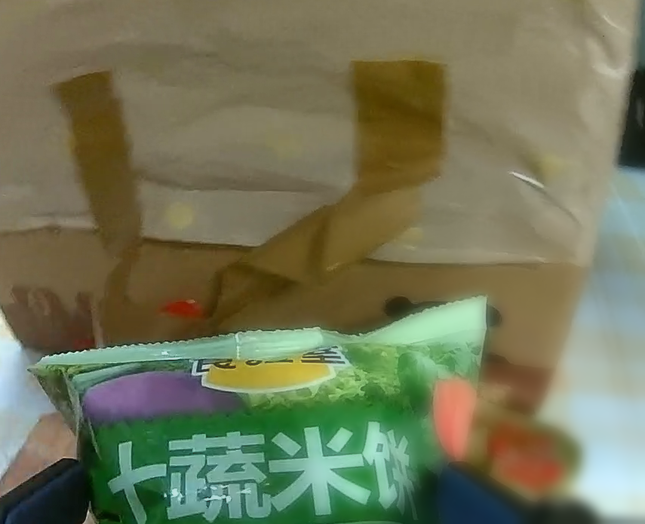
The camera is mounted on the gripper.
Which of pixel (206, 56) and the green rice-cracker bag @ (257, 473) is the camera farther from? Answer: pixel (206, 56)
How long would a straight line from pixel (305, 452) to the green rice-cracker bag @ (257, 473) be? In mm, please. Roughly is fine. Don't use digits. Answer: eleven millimetres
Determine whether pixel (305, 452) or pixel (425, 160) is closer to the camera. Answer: pixel (305, 452)
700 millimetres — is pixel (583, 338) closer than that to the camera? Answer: yes
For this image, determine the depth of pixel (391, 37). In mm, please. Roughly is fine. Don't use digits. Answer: one hundred fifty-four millimetres
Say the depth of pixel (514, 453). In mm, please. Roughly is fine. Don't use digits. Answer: two hundred ten millimetres
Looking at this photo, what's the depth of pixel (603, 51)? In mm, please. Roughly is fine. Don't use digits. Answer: one hundred forty-two millimetres
